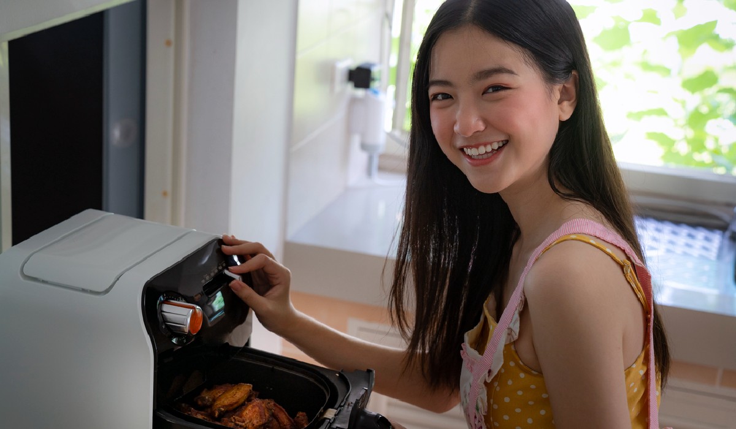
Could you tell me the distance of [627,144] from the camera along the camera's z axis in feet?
7.43

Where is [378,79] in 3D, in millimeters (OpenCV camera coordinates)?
(33, -408, 2277)

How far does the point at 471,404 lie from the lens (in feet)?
3.60

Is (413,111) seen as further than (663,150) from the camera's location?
No

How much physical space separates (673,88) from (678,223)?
397 mm

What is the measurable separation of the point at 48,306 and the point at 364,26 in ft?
5.40

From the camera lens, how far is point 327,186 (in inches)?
83.0

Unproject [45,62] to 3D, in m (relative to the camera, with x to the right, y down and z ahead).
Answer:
(-0.50, -0.23, 1.15)

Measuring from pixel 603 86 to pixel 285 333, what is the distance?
4.68ft

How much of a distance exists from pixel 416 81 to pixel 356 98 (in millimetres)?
1149

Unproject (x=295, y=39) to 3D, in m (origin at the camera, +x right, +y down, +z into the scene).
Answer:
(-0.16, -0.39, 1.66)

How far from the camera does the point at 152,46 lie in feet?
4.44

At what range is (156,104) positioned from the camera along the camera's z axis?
4.53ft

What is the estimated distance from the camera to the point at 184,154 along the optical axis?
4.70 ft

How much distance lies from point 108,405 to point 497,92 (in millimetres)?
596

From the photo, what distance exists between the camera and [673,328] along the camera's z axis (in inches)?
64.0

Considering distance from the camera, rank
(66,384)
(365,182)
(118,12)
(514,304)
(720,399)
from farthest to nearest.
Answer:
(365,182) → (720,399) → (118,12) → (514,304) → (66,384)

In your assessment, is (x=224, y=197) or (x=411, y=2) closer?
(x=224, y=197)

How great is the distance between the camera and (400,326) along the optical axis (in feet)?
4.20

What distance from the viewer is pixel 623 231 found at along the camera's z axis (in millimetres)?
1064

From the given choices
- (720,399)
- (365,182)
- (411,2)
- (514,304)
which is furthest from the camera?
(365,182)

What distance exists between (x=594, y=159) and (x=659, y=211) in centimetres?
129

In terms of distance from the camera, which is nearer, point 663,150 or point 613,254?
point 613,254
